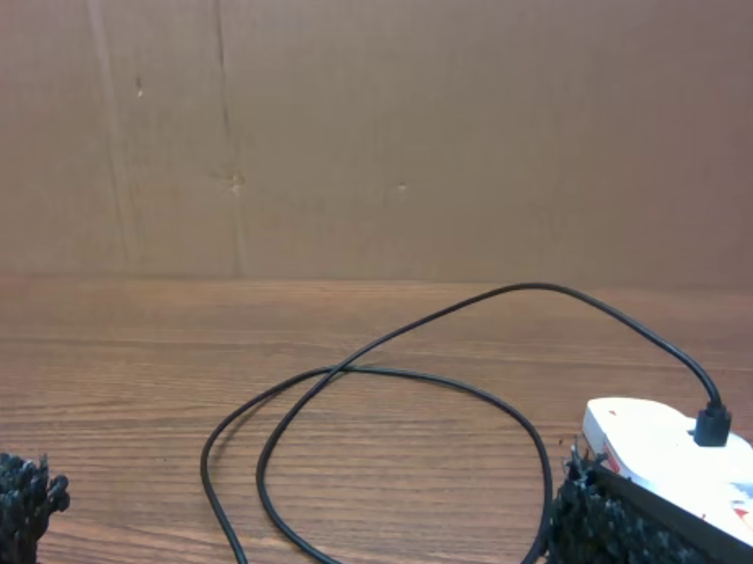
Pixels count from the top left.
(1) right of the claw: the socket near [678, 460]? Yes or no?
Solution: yes
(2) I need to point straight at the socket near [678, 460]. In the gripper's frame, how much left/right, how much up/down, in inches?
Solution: right 7.8 inches and down 5.0 inches
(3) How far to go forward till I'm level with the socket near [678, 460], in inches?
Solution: 5.7 inches
